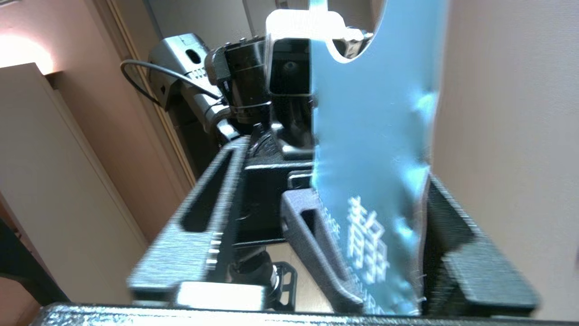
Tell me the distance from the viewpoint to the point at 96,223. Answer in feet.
4.2
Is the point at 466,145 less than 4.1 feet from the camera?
Yes.
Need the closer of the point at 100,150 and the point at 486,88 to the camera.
point at 486,88
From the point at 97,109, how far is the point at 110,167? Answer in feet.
0.9
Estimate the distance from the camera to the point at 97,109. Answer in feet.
4.1
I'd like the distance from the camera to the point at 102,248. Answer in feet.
4.2
